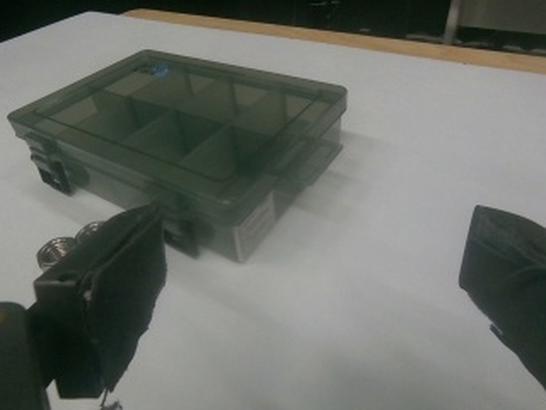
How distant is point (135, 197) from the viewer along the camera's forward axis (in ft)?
0.727

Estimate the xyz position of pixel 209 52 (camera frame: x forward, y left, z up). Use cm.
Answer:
(44.0, 7.6, 18.2)

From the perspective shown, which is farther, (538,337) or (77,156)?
(77,156)

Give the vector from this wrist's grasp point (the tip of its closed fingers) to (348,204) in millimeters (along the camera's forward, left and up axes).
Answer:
(119, -38, 7)

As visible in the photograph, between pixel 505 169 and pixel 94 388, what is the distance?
259 millimetres

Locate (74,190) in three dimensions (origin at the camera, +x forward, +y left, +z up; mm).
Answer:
(263, 141, 10)

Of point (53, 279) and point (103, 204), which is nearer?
point (53, 279)

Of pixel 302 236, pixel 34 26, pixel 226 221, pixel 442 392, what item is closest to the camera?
pixel 442 392

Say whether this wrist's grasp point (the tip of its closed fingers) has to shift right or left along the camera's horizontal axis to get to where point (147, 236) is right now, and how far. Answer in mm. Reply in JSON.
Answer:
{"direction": "left", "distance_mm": 36}

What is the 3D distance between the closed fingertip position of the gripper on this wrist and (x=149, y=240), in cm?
4.9

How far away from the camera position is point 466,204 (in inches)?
8.71

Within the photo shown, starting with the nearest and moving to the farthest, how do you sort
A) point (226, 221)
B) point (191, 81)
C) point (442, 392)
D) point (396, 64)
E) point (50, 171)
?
point (442, 392) < point (226, 221) < point (50, 171) < point (191, 81) < point (396, 64)

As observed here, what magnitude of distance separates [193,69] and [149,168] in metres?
0.146

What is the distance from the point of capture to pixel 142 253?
0.254 ft

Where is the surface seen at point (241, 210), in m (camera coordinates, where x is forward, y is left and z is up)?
(0.178, 0.015, -0.003)

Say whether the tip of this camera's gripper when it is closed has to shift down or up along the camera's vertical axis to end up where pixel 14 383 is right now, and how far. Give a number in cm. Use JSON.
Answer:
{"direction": "down", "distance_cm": 1.7}

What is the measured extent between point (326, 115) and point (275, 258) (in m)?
0.094

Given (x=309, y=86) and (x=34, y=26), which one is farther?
(x=34, y=26)

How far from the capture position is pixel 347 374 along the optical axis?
0.155 metres

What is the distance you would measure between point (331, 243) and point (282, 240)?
2.8 centimetres

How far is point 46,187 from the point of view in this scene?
26.9 cm

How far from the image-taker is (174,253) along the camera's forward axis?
21.1 centimetres

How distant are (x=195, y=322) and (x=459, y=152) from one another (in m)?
0.207

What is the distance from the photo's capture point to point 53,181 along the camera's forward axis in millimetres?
260

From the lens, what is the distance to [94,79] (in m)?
0.297

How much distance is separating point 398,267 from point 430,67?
0.253m

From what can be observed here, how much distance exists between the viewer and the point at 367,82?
0.347 meters
